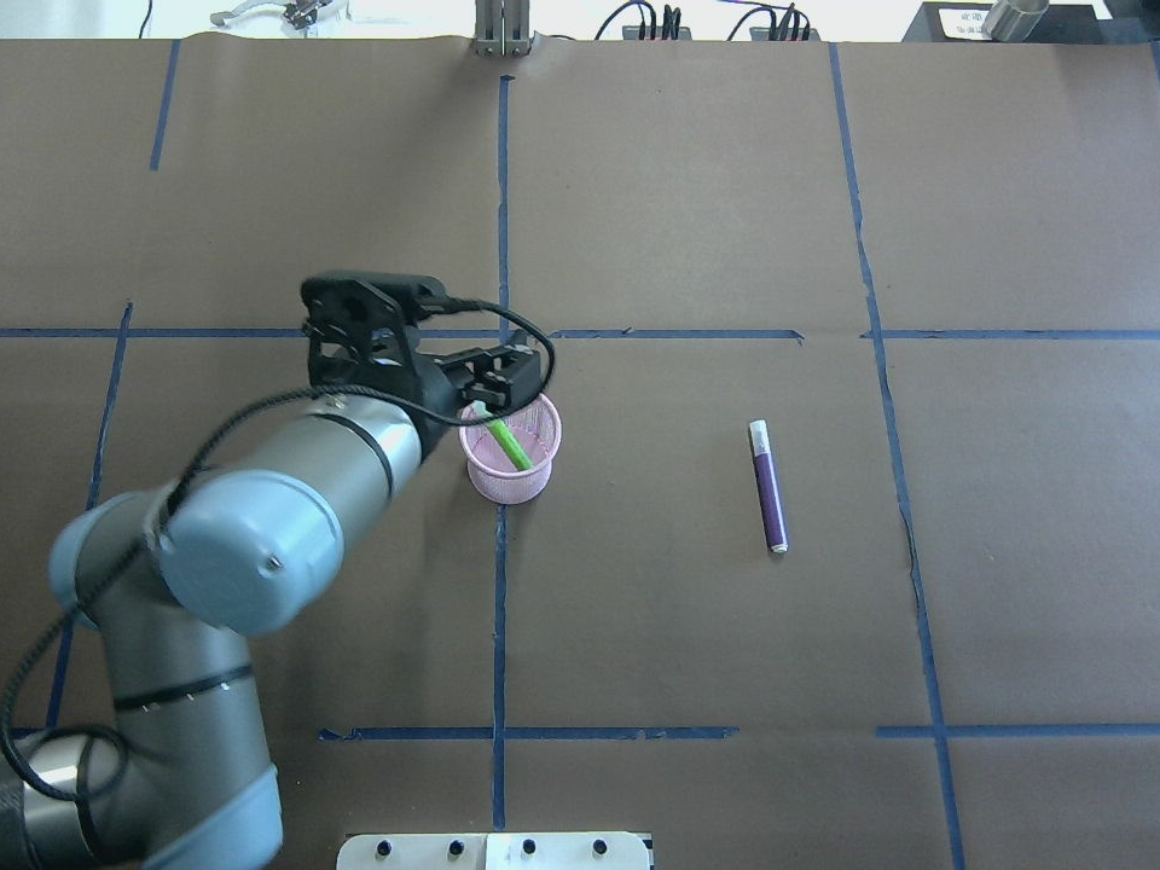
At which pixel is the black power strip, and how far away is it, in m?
(647, 28), 1.131 m
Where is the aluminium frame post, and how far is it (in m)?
(502, 27), 0.993 m
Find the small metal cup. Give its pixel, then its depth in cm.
(1011, 21), 107.8 cm
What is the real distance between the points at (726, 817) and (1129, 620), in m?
0.429
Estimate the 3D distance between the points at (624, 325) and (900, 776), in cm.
50.0
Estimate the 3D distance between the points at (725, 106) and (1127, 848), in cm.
84.7
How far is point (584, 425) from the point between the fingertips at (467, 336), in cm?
22.5
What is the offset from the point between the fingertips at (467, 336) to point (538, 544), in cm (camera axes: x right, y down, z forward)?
6.0, 18.5, 14.8
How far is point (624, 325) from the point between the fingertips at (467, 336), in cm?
27.8
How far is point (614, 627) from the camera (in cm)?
79.0
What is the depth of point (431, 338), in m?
0.894
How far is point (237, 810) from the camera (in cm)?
45.2
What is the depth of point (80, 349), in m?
0.888
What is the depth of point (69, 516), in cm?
82.4
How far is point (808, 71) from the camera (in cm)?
102.7
